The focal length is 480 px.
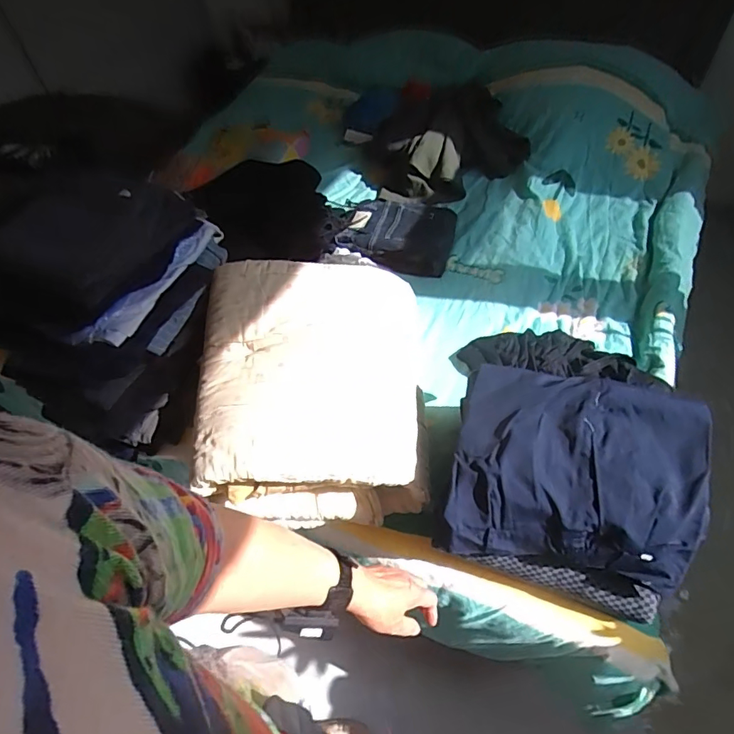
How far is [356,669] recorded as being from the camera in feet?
4.121

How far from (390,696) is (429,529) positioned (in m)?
0.627

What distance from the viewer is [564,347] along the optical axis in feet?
3.713

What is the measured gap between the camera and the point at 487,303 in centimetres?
122.5

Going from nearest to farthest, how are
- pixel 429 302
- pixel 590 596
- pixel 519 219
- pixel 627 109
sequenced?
pixel 590 596 → pixel 429 302 → pixel 519 219 → pixel 627 109

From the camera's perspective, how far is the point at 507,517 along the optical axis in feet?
2.404

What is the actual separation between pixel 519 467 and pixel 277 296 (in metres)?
0.569

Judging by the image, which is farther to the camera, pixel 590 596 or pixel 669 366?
pixel 669 366

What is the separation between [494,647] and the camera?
0.886m

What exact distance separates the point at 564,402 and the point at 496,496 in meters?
0.197

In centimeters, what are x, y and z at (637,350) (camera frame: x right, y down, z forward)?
(64.0, -3.9, 112.8)

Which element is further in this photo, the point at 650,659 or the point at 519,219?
the point at 519,219

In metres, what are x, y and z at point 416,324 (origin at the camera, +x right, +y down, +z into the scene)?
(0.114, -0.098, 1.101)

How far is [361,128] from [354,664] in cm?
177.7

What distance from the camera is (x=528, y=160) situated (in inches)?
59.53

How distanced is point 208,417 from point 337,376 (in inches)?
9.67

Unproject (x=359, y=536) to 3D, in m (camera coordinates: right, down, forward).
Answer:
(-0.015, 0.316, 0.887)

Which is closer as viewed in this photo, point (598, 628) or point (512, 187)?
point (598, 628)

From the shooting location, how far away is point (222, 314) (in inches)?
38.18

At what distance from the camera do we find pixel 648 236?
4.518 feet

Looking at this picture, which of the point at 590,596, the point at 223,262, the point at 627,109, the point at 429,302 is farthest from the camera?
the point at 627,109

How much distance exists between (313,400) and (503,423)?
0.332 m

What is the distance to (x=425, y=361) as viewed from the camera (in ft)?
3.528
